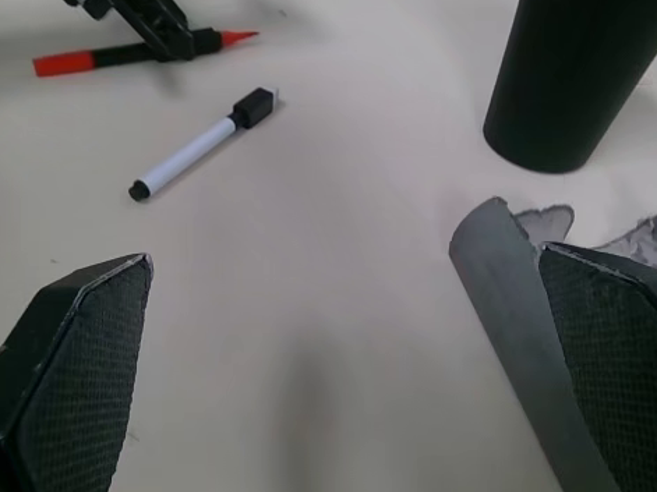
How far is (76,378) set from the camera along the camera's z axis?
6.6 centimetres

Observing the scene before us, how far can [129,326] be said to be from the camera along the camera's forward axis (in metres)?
0.086

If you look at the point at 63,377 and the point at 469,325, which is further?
the point at 469,325

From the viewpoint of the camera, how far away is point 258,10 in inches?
15.40

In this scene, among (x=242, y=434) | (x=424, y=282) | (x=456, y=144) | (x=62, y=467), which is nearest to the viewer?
(x=62, y=467)

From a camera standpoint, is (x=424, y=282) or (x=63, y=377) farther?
(x=424, y=282)

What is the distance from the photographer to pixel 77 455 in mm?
66

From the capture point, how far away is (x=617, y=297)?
8.0cm

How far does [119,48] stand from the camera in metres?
0.317

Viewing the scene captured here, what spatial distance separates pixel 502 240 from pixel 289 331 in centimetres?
8.5

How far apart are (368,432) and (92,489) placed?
0.391 ft

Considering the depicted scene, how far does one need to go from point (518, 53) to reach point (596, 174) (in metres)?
0.083

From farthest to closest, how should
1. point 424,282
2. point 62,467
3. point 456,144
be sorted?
point 456,144, point 424,282, point 62,467

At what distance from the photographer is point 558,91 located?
26.3cm

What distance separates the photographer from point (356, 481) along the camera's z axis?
0.544 feet

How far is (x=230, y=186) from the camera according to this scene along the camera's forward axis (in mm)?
255

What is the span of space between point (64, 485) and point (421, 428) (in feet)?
0.451

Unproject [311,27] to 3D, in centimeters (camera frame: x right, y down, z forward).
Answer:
(-1.2, -15.3, 38.4)

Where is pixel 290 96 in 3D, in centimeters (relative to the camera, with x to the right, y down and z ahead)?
(-2.2, -8.6, 31.7)

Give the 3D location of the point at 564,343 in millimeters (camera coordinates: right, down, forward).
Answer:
(40, 17, 96)

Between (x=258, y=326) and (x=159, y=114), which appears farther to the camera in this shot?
(x=159, y=114)

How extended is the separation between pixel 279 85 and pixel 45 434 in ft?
0.952

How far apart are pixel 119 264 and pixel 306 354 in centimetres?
11.7
